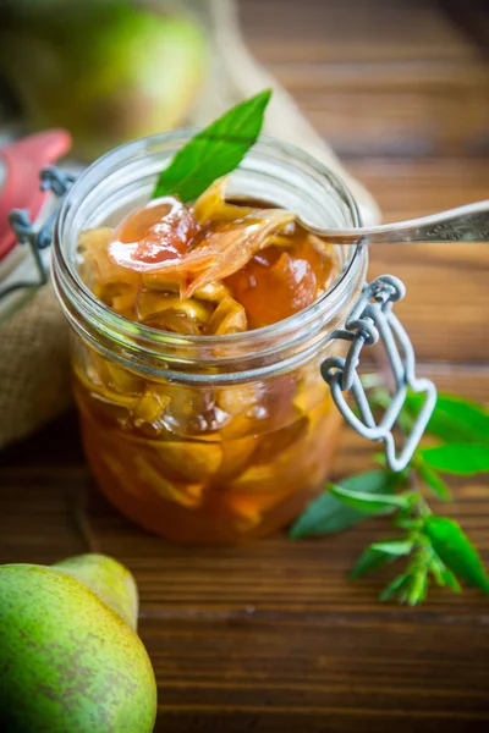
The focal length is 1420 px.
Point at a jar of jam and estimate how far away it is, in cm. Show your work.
Pixel: (208, 351)
Opposite edges: (190, 134), (215, 541)
Apparent size = sqrt((215 - 190)^2 + (541 - 134)^2) = 408 px
True size: about 13.1 cm
Distance from the camera = focal length * true size / apparent size = 1420 * 13.1 / 408 = 45.6 cm
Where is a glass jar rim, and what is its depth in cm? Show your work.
Pixel: (170, 340)
Opposite edges: (55, 271), (361, 244)
Apparent size = sqrt((361 - 55)^2 + (271 - 244)^2) = 307 px
True size: about 9.4 cm
Distance from the camera = focal length * true size / apparent size = 1420 * 9.4 / 307 = 43.5 cm
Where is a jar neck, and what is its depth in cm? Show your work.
Pixel: (207, 353)
Opposite edges: (53, 258), (363, 268)
Apparent size = sqrt((363 - 53)^2 + (268 - 258)^2) = 310 px
True size: about 9.8 cm
Distance from the camera = focal length * true size / apparent size = 1420 * 9.8 / 310 = 44.9 cm
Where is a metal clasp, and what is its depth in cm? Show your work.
Pixel: (400, 361)
Opposite edges: (371, 282), (395, 470)
Apparent size = sqrt((395 - 371)^2 + (470 - 282)^2) = 190 px
True size: about 5.9 cm
Distance from the camera = focal length * true size / apparent size = 1420 * 5.9 / 190 = 44.1 cm
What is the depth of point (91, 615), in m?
0.421
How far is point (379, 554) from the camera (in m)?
0.492
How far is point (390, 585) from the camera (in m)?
0.494
